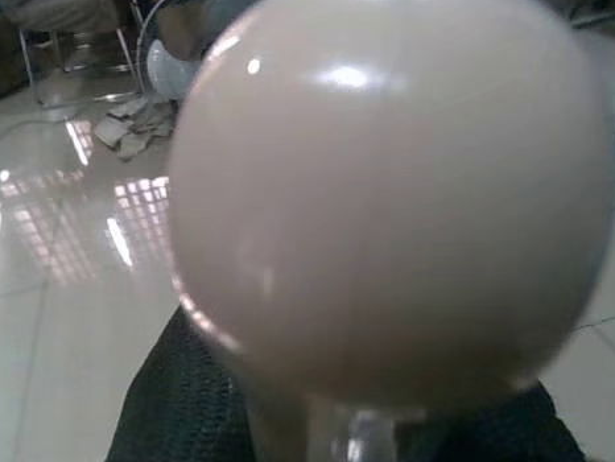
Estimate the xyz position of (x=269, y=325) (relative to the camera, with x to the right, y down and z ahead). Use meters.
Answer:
(-0.004, 0.010, 0.057)

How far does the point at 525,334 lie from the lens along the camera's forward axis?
0.188 ft

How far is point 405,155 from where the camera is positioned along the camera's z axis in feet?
0.17

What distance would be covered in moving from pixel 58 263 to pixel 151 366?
133.8cm

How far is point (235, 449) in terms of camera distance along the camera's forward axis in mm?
62

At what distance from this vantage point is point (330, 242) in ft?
0.18

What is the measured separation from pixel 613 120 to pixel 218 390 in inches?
2.09

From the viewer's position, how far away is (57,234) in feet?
4.46

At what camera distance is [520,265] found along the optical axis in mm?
55

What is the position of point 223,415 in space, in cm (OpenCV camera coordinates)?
(-1.0, 2.1, 6.2)

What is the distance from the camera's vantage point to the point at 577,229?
2.23 inches

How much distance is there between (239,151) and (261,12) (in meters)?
0.02

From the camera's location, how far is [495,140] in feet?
0.18

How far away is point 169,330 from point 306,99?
39 mm

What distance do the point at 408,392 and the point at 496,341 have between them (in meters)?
0.01

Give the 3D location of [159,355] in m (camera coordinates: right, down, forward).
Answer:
(-0.019, 0.016, 0.070)

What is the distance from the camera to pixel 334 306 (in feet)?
0.18
